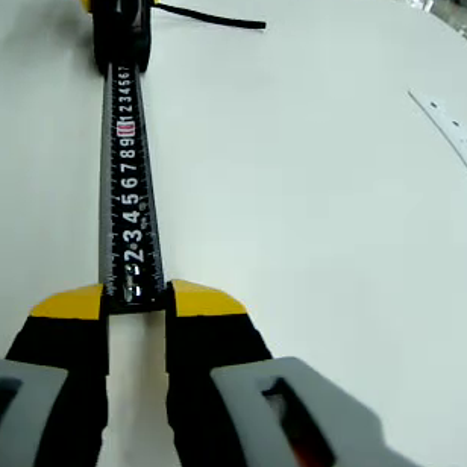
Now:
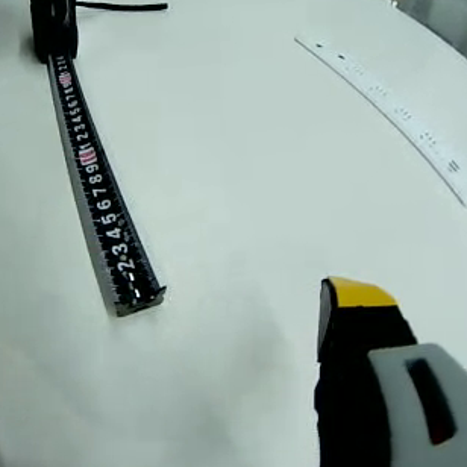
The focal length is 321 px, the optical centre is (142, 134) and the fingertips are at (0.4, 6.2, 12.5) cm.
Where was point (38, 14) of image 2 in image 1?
[100, 5]
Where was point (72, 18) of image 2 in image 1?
[144, 20]
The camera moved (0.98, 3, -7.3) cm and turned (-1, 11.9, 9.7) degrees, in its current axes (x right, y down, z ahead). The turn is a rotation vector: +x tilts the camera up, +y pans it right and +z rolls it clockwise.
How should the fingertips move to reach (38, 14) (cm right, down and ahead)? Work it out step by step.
Same point in image 1: (100, 5)
Lens distortion: too large to triangulate
Depth by eye ≈ 28.3 cm
Right of the camera ≈ -10.0 cm
Down from the camera ≈ -11.6 cm
Offset = (right, down, depth) - fingertips = (-10.0, -11.6, 28.3) - (0.4, 6.2, 12.5) = (-10.4, -17.8, 15.8) cm
Would closing now pinch that exact spot? no
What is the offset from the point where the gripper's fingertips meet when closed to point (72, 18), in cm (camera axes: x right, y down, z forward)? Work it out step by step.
Same point in image 1: (144, 20)
Lens distortion: too large to triangulate
Depth by eye ≈ 29.2 cm
Right of the camera ≈ -6.8 cm
Down from the camera ≈ -11.2 cm
Offset = (right, down, depth) - fingertips = (-6.8, -11.2, 29.2) - (0.4, 6.2, 12.5) = (-7.2, -17.4, 16.7) cm
Would closing now pinch that exact spot? no
